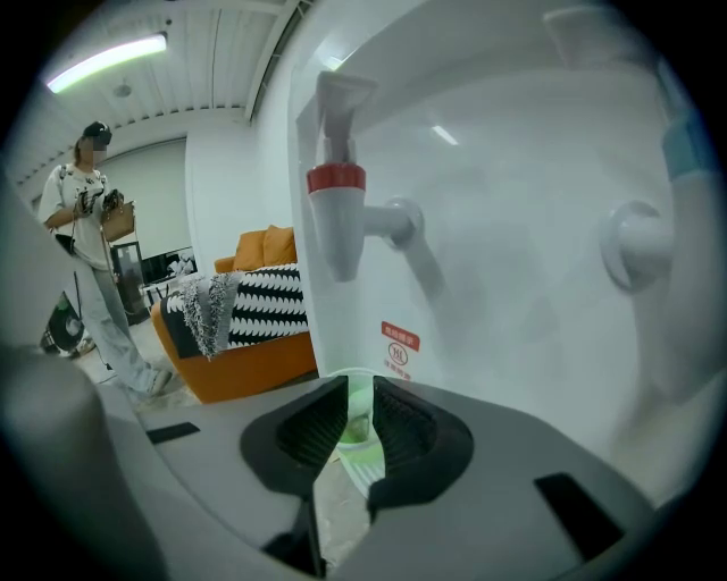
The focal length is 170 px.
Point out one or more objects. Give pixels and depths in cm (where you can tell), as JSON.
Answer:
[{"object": "red-collared tap", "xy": [337, 216], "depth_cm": 5.8}, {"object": "cup", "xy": [366, 453]}, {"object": "person", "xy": [97, 251]}]

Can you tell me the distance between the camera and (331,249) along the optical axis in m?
0.07

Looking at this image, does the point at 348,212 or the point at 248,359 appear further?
the point at 248,359

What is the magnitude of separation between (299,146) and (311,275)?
10.0cm

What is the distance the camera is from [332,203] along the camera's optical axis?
0.207 feet

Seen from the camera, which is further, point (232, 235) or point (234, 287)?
point (232, 235)

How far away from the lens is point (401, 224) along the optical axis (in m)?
0.08

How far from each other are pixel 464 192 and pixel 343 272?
67 millimetres

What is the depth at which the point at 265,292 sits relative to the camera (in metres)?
0.43

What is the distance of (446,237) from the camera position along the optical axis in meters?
0.07

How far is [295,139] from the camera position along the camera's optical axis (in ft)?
0.33

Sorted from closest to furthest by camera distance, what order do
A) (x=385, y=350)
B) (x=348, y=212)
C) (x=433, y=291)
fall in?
(x=348, y=212) → (x=433, y=291) → (x=385, y=350)

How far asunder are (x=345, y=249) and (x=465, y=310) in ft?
0.20

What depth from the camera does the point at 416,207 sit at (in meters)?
0.08

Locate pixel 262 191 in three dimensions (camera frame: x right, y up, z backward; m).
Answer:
(-1.280, 1.286, -1.831)

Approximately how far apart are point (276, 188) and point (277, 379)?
61.62 inches

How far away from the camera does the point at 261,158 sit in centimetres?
160.9

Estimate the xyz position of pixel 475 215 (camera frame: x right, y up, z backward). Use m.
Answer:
(0.046, 0.031, -0.060)
